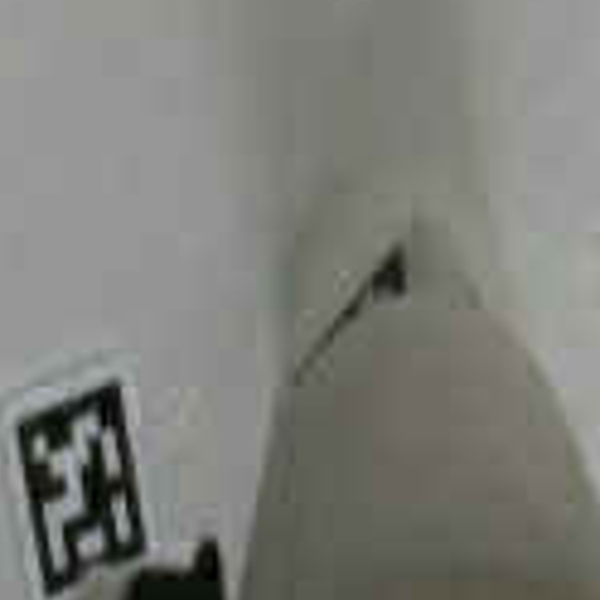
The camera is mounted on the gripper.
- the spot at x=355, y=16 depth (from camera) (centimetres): 14.0
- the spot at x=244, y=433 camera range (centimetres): 15.1
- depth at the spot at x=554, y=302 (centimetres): 14.4
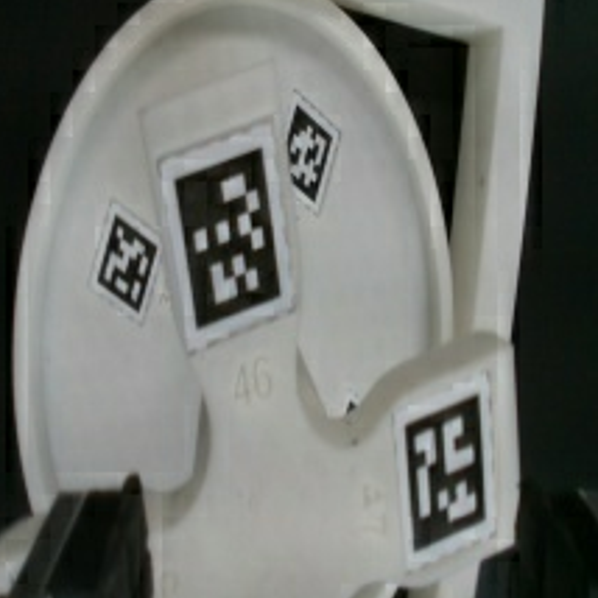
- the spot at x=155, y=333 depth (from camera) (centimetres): 21.0
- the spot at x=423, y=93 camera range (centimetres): 22.4
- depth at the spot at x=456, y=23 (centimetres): 20.5
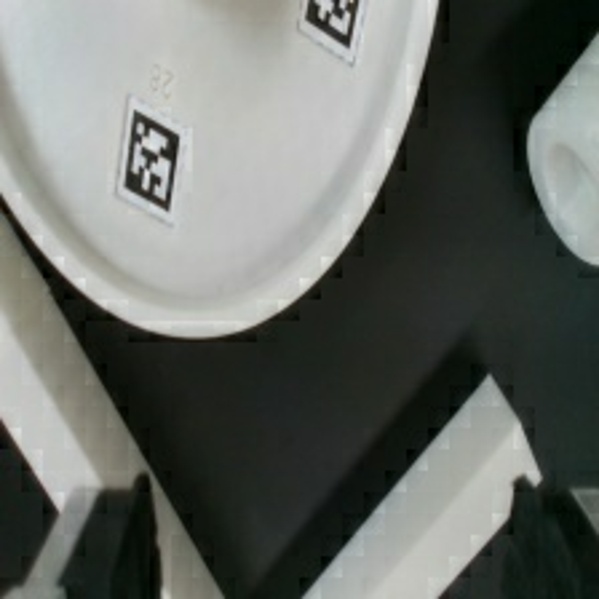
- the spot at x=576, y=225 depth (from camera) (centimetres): 18.3
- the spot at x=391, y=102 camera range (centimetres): 18.2
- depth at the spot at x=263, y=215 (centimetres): 18.7
